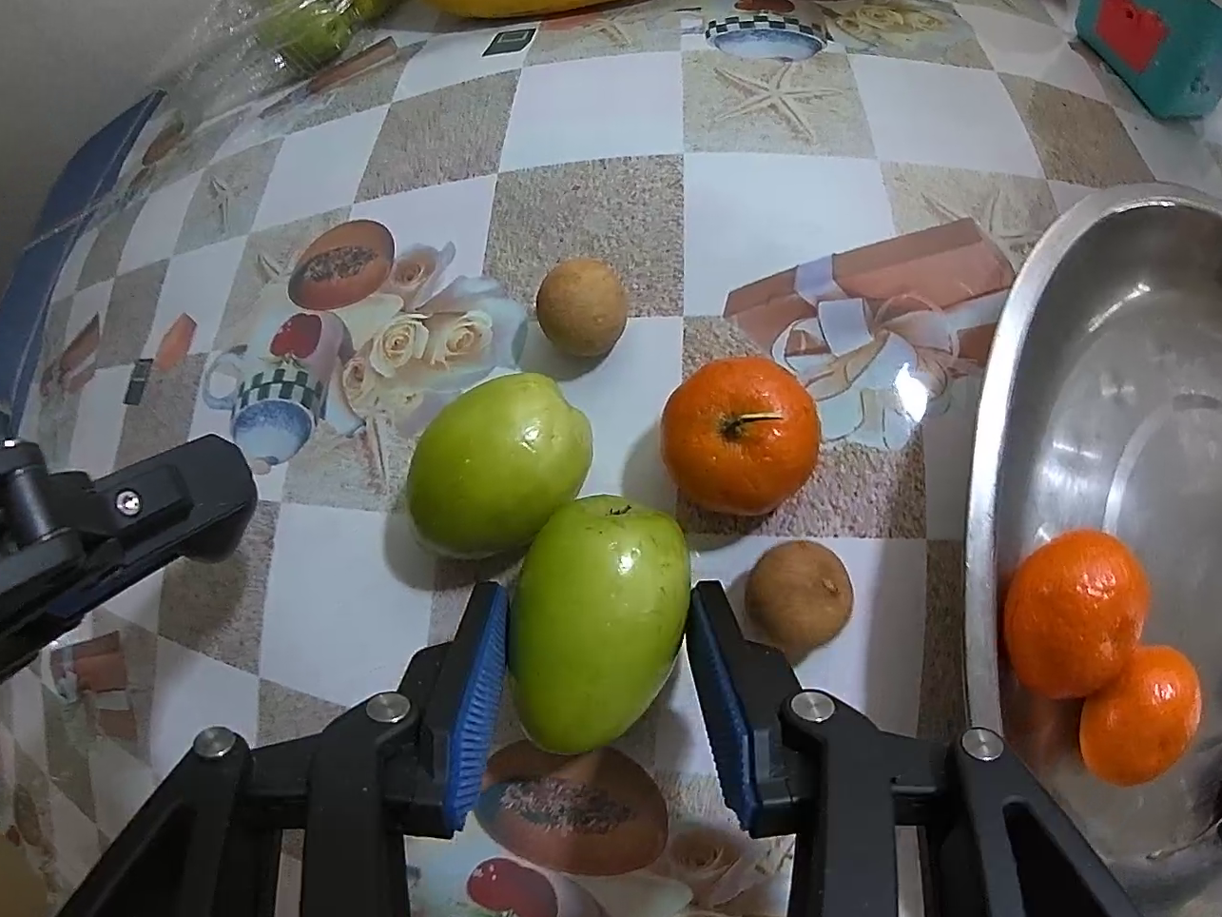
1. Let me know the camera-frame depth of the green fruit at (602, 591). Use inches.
4.3 in
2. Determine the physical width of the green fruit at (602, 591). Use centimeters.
3.5 cm
